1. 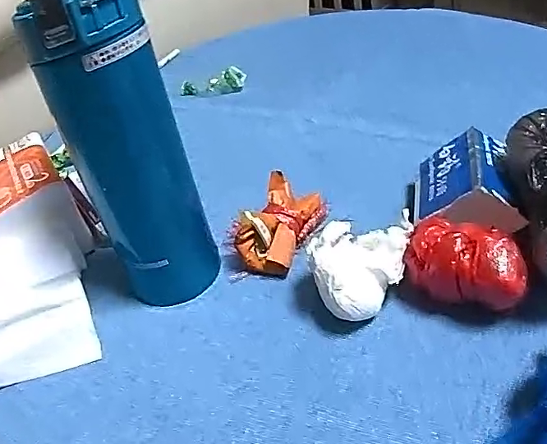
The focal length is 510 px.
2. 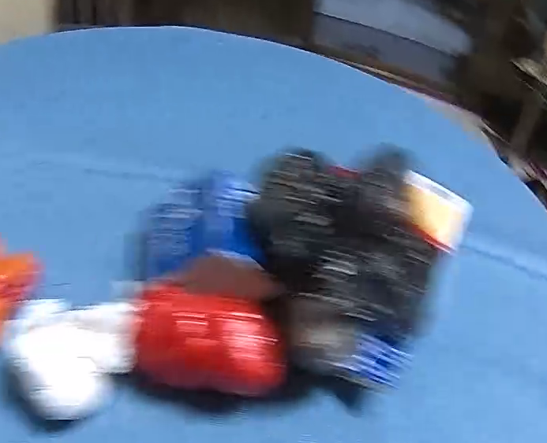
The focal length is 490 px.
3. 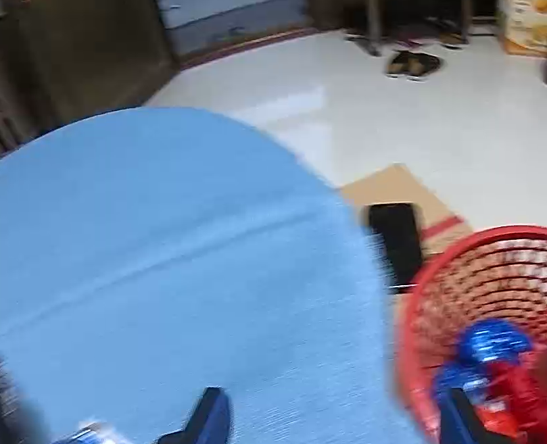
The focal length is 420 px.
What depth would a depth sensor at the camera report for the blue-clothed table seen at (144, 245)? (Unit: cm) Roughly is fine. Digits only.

36

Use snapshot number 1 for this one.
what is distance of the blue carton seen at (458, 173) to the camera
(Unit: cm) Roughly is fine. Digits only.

33

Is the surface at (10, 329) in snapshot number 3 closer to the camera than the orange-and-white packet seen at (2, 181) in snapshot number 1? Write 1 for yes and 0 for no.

1

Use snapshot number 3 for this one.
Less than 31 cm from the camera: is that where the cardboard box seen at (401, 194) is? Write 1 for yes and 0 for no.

0

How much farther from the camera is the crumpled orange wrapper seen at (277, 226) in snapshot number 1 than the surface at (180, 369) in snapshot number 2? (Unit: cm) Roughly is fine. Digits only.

13

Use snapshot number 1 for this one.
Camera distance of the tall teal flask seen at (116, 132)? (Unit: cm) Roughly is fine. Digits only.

26

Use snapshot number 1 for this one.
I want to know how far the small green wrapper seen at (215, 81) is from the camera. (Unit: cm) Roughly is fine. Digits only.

60

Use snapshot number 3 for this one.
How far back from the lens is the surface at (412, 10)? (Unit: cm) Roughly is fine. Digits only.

237

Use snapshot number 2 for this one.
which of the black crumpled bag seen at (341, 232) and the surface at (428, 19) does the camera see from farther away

surface at (428, 19)

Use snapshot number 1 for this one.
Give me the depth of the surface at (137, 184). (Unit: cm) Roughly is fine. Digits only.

29

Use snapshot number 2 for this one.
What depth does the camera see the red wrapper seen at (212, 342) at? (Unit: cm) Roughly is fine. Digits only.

22

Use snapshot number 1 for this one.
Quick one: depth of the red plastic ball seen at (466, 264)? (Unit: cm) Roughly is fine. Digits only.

27

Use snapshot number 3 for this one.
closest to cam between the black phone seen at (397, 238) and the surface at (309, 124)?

black phone seen at (397, 238)

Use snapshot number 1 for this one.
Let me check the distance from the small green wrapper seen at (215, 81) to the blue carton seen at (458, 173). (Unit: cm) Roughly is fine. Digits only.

36

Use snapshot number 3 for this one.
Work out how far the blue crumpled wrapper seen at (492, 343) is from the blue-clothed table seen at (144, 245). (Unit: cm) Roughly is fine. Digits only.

33

